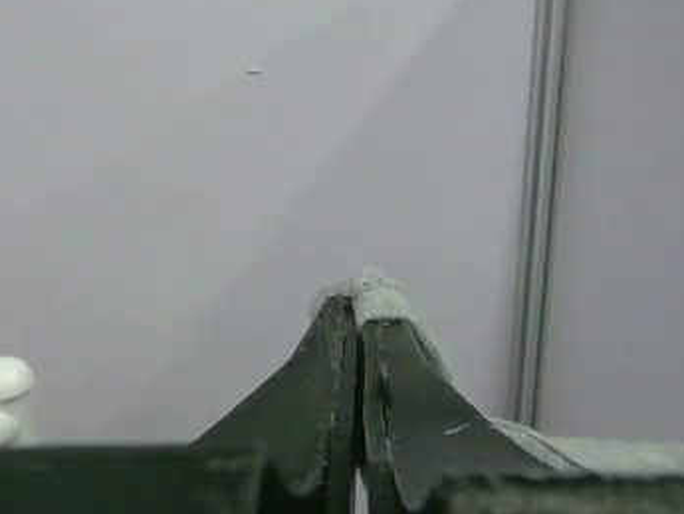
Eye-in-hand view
### Compute the norm of the vector from the spot at pixel (306, 191) to the spot at pixel (102, 465).
A) 27.1 inches
B) 12.5 inches
A

### Find the depth of the spot at pixel (264, 143).
A) 9.7 inches
B) 26.8 inches
C) 16.1 inches
B

### Camera distance of the spot at pixel (119, 22)?
A) 36.5 inches
B) 94.5 inches
C) 58.7 inches
D) 22.6 inches
D

### What's the distance from my viewpoint to the spot at pixel (306, 191)?
A) 44.5 inches
B) 70.0 inches
C) 28.3 inches
C

### in the picture how much farther away the spot at pixel (129, 324) is than the spot at pixel (102, 465)
A) 23.7 inches
B) 51.0 inches
A

### If I'm looking through this camera, how far away is the spot at pixel (637, 171)?
A) 59.3 inches
B) 106.7 inches
C) 33.0 inches
C

### What distance separates the spot at pixel (236, 378) from the camera?
A) 28.2 inches
B) 13.0 inches
A

